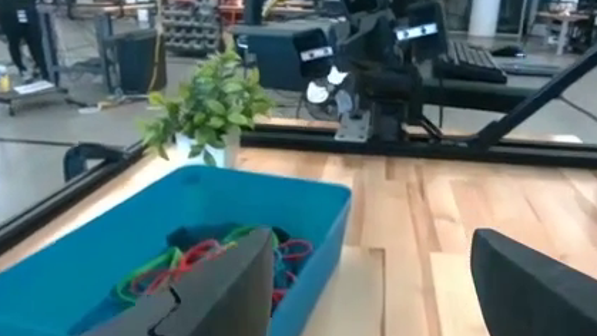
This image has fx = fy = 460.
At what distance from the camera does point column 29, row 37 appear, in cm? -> Its depth is about 414.5cm.
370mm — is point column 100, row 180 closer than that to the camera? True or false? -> False
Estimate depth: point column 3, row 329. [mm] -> 273mm or so.
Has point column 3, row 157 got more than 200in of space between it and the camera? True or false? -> False
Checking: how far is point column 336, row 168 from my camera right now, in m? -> I'd estimate 0.669m.
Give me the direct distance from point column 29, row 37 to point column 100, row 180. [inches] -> Close to 167.5in.
